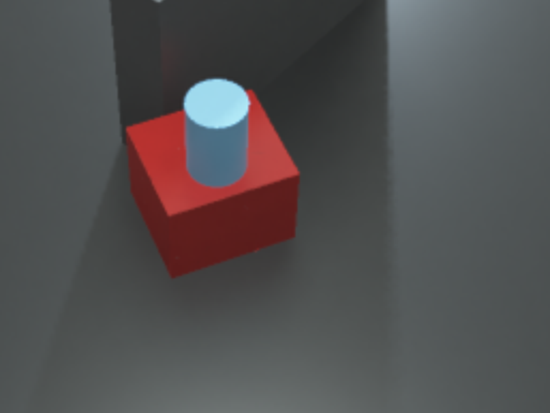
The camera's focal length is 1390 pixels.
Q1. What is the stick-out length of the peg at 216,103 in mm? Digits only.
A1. 46

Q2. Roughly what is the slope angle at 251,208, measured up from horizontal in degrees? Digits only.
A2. 90

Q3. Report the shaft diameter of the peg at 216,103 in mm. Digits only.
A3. 31

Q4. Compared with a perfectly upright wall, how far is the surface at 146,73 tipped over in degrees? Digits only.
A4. 0

